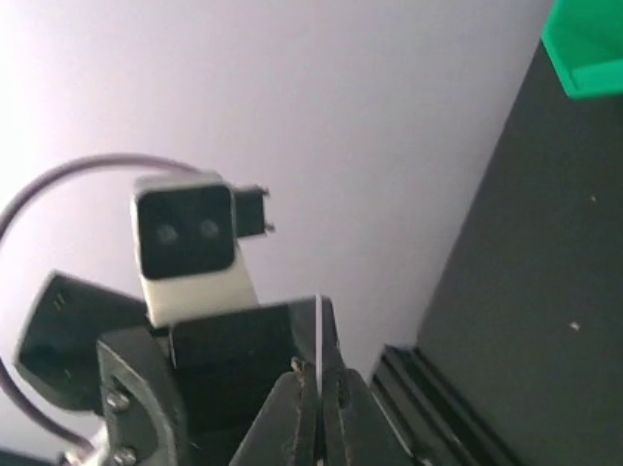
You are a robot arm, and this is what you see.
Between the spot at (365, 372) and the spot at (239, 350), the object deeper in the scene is the spot at (365, 372).
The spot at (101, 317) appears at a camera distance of 30.8 centimetres.
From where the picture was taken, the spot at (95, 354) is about 30.5 centimetres away.
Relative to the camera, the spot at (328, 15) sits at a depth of 68.7 centimetres.
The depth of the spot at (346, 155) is 72.7 centimetres.
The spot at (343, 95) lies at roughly 71.0 centimetres from the camera.
